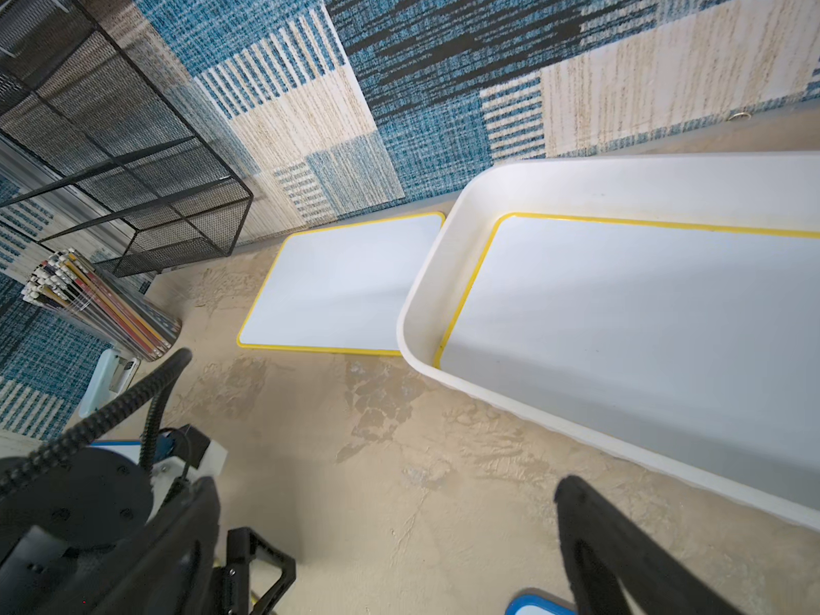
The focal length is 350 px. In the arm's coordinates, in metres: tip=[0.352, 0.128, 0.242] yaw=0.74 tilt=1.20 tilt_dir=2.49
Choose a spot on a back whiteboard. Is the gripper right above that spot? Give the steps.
Back whiteboard: pixel (338, 287)
Where the gripper would land: (513, 575)
Gap right in the image ≈ -0.176 m
Gap up in the image ≈ 0.316 m
Image right, in the arm's axes = (cos(yaw), sin(yaw)) = (cos(0.74), sin(0.74)) = (0.738, 0.674)
Image up, in the arm's axes = (-sin(yaw), cos(yaw)) = (-0.674, 0.738)
Move = gap right · image right + gap up · image up = -0.176 · (0.738, 0.674) + 0.316 · (-0.674, 0.738) = (-0.343, 0.115) m
Target = tip + move = (0.352, 0.128) + (-0.343, 0.115) = (0.009, 0.243) m
Length of the move = √((-0.343)² + 0.115²) = 0.362 m
Lined up (within 0.02 m)? 0.362 ≥ 0.02, so no
